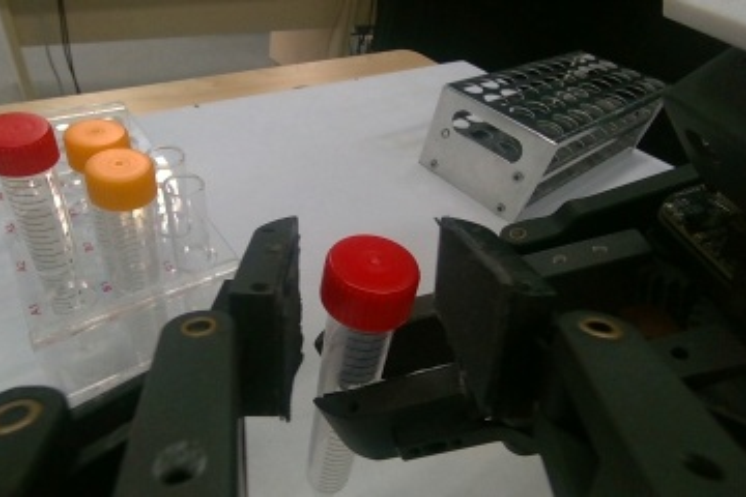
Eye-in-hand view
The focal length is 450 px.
Quick one: depth of the red cap at (369,270)?
a. 18.1 cm b. 9.6 cm c. 34.0 cm d. 63.9 cm
=> b
Estimate the distance from the camera to the orange-capped tube at (92,135).
a. 7.5 cm b. 30.4 cm c. 15.1 cm
=> c
Before I pick it up, is the metal perforated rack at (531,121) wider than 4.4 cm?
a. No b. Yes
=> b
How wide is the red cap at (369,270), so I know how far to open the claw?
a. 2.0 cm b. 3.3 cm
=> a
